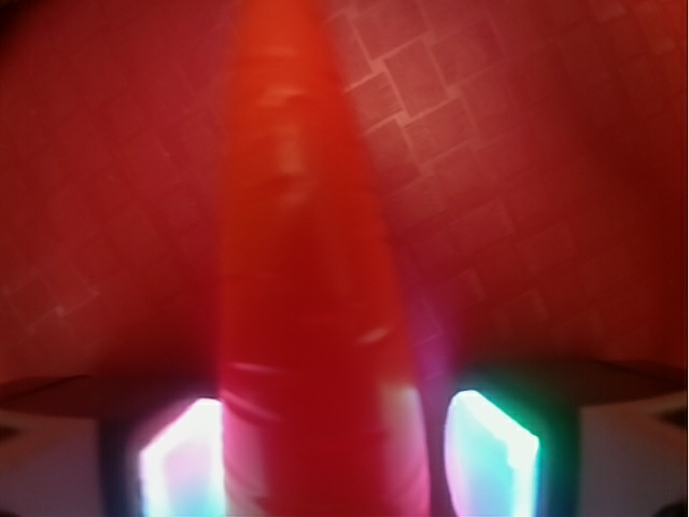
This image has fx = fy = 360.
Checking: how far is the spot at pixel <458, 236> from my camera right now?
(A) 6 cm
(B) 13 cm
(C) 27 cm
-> A
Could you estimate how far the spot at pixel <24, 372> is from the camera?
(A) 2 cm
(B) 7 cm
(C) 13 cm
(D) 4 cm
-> B
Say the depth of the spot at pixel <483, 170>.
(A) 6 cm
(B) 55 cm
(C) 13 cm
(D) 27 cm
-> A
